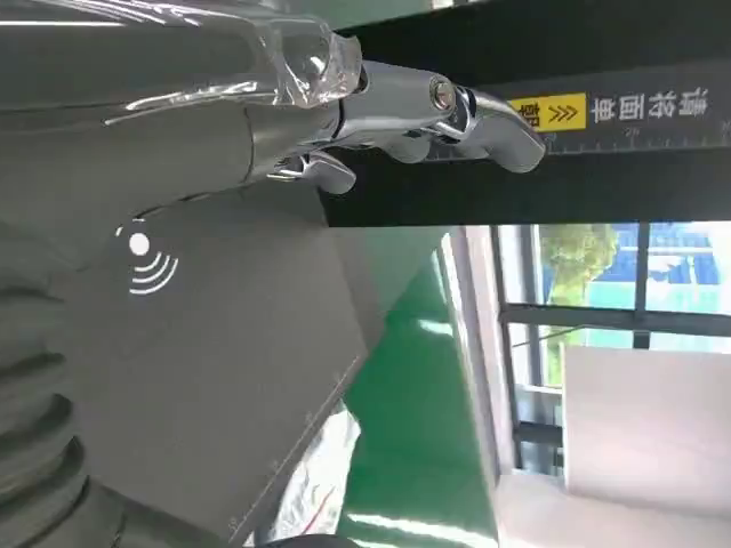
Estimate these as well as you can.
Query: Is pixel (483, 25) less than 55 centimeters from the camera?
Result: Yes.
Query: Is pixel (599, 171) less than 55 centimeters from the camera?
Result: Yes.
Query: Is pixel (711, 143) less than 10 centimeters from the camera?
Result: No.
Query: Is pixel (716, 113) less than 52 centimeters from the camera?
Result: Yes.
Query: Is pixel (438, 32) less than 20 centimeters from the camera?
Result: No.
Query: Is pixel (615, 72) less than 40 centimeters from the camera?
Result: Yes.
